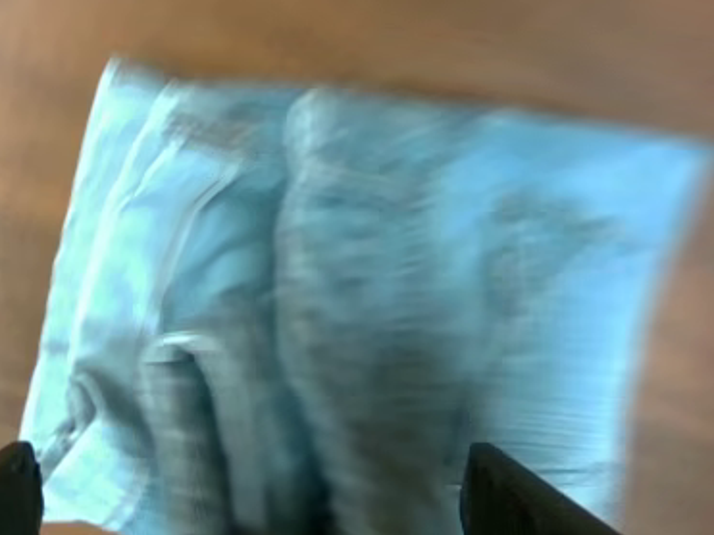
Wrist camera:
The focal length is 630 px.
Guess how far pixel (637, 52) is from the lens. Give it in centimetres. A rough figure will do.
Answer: 34
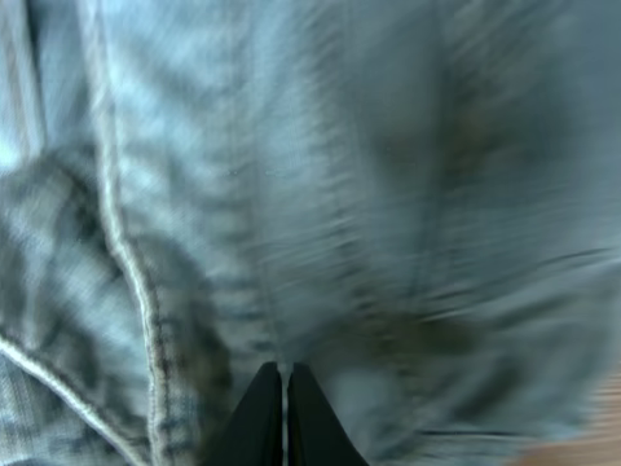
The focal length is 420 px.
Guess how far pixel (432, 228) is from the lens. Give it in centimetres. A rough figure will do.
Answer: 19
